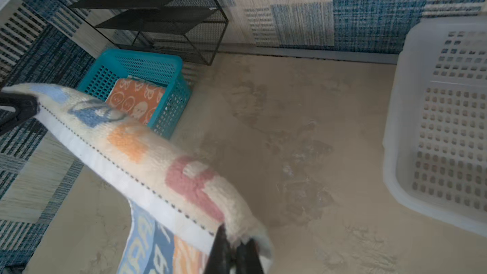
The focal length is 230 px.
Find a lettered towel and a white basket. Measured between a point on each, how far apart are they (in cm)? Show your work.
Lettered towel: at (181, 197), depth ≈ 11.4 cm
White basket: at (473, 135), depth ≈ 35.0 cm
Offset across the image ≈ 39.3 cm
Depth offset = 35.0 − 11.4 = 23.6 cm
Distance = √(offset across the image² + depth offset²) = √(39.3² + 23.6²) = 45.8 cm
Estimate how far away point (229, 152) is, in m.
0.50
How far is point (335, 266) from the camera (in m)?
0.34
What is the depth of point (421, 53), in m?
0.36
